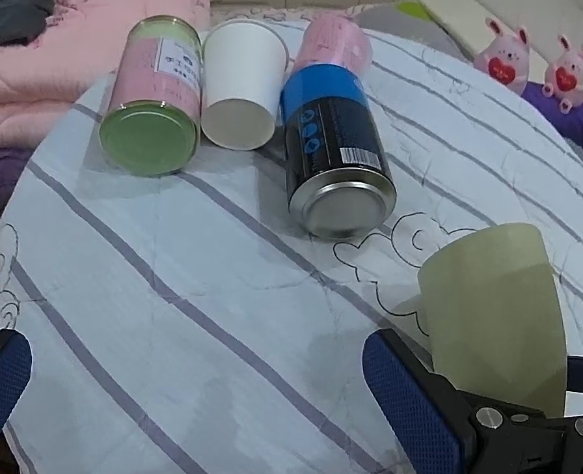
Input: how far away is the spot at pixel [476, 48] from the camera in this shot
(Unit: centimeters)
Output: 108.6 centimeters.
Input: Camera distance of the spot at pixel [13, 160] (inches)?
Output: Looks like 28.3 inches.
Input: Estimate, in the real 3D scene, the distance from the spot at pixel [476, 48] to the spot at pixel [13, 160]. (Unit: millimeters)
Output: Best guess: 1344 millimeters.
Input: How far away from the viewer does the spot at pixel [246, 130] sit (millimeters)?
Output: 277 millimeters, roughly.
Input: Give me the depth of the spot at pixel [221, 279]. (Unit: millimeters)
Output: It's about 227 millimeters away.
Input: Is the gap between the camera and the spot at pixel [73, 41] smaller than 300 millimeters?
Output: no
